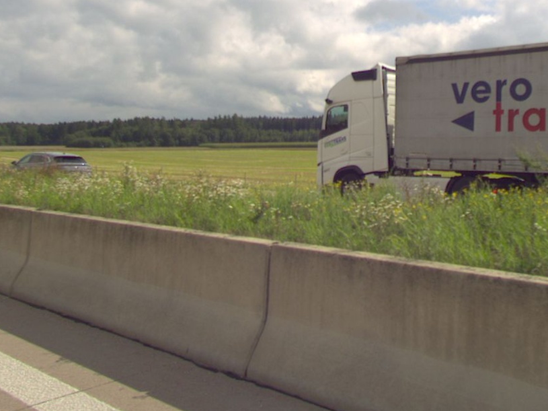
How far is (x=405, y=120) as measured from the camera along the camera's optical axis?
17170mm

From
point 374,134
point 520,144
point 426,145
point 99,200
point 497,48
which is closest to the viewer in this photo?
point 520,144

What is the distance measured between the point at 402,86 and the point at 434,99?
108cm

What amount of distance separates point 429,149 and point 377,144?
5.50 feet

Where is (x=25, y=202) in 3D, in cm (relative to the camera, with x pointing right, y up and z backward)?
(-266, 6, -755)

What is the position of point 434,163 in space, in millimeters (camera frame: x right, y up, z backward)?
(4057, 1039, -16603)

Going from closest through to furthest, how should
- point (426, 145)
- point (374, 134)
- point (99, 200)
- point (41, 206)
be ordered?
point (99, 200), point (41, 206), point (426, 145), point (374, 134)

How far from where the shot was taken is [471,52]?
15.6m

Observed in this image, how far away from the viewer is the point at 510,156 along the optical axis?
1519cm

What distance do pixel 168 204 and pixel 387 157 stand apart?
11.4m

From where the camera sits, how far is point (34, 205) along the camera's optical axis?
772 centimetres

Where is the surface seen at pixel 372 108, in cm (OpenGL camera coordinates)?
(277, 262, -1825)

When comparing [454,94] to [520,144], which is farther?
[454,94]

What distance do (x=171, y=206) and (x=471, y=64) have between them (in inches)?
428

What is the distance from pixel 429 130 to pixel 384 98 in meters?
1.71

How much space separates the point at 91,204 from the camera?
7.48 m

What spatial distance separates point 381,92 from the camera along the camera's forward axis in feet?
58.3

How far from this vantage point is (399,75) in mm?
17401

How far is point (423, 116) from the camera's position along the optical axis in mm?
16759

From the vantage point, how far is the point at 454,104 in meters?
16.0

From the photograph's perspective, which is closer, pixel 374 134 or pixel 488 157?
pixel 488 157

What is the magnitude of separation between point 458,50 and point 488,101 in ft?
4.75

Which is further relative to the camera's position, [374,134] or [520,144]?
[374,134]
